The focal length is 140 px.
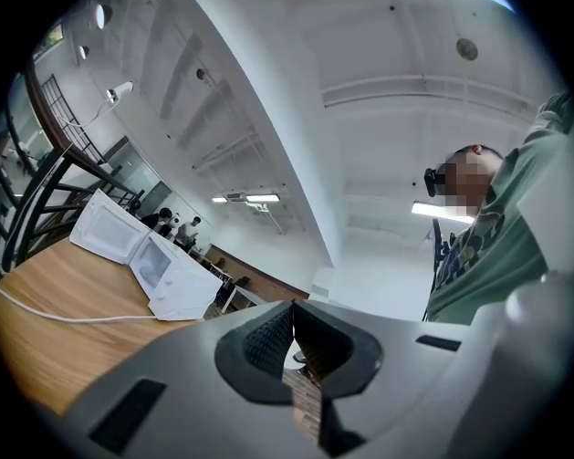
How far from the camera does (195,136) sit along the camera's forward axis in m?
3.44

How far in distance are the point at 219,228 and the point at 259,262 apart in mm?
3186

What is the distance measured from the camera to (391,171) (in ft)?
6.12

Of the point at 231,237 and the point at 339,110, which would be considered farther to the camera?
the point at 231,237

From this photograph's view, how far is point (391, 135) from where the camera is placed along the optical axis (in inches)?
57.26

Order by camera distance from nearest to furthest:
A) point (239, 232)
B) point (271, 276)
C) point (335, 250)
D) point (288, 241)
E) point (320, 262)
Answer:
1. point (335, 250)
2. point (320, 262)
3. point (271, 276)
4. point (288, 241)
5. point (239, 232)

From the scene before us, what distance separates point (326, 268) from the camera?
9.459 feet

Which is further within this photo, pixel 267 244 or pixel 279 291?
pixel 267 244

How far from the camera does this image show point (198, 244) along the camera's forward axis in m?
5.35

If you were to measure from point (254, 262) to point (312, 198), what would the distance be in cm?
316.3

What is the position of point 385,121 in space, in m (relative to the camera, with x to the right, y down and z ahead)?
(1.330, -1.481, 1.358)

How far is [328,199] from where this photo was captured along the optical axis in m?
2.06

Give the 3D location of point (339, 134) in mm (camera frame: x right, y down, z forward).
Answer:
(816, -1513, 1869)

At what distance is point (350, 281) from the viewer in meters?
2.58

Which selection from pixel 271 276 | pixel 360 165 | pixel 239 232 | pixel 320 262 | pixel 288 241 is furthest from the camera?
pixel 239 232

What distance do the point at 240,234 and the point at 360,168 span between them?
4.50 m

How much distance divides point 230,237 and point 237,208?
120.7 centimetres

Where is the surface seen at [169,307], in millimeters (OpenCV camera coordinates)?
(-445, 293, 385)

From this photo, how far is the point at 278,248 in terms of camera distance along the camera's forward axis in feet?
13.49

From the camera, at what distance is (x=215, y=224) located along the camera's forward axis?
19.519 ft

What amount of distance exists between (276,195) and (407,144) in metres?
2.59

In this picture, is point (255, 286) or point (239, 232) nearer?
point (255, 286)

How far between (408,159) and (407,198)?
2.206 feet
